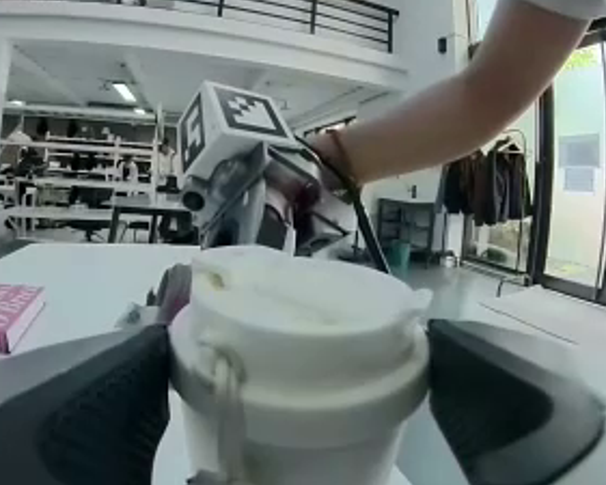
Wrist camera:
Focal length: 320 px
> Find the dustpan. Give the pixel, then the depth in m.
not in view
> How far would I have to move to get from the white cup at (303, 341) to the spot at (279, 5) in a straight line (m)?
4.78
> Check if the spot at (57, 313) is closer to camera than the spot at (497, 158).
yep
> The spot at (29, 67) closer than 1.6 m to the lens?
nope
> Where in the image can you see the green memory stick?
not in frame
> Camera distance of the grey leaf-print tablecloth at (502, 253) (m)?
grey leaf-print tablecloth not visible
